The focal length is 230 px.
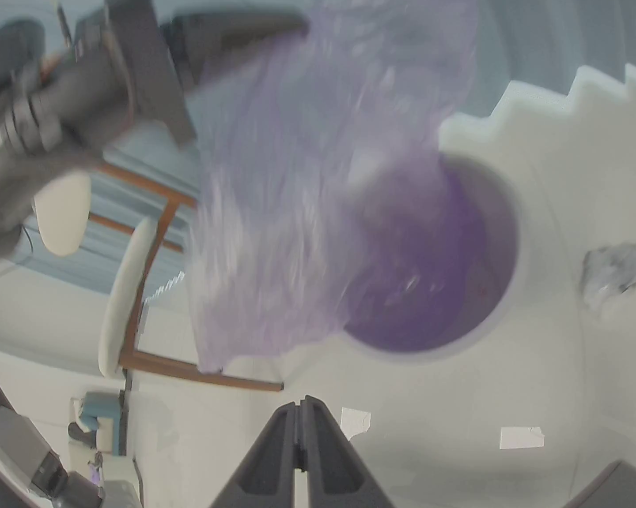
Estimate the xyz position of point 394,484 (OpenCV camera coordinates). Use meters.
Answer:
(0.143, 0.393, 0.267)

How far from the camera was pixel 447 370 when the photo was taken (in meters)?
0.316

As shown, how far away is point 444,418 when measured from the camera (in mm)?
281

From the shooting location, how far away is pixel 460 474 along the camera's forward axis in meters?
0.217

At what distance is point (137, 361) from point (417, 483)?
0.550 m

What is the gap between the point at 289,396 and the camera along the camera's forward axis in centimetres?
51.3

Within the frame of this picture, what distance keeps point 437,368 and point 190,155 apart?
2.558 feet

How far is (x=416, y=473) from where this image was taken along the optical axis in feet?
0.846

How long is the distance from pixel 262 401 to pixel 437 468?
1.608 feet

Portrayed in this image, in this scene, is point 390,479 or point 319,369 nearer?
point 390,479

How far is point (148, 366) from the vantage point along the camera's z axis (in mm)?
334

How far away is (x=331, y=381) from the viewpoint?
45.6 cm

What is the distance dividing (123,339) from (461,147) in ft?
2.582

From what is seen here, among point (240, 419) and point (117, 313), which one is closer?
point (117, 313)

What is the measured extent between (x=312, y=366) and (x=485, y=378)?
37.4 centimetres

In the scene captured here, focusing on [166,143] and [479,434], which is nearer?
[479,434]

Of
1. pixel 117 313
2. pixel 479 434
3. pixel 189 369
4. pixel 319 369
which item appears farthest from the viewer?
pixel 319 369

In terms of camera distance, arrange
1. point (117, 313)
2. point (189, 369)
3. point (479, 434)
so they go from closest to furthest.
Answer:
point (479, 434) < point (117, 313) < point (189, 369)

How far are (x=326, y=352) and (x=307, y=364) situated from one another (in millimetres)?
63

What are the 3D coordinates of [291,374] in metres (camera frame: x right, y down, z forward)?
(-0.067, 0.310, 0.539)

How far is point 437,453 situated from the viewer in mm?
257

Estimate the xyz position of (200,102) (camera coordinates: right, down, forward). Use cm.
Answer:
(-26.8, -36.8, 45.9)

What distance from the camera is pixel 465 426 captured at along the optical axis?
25.4 centimetres
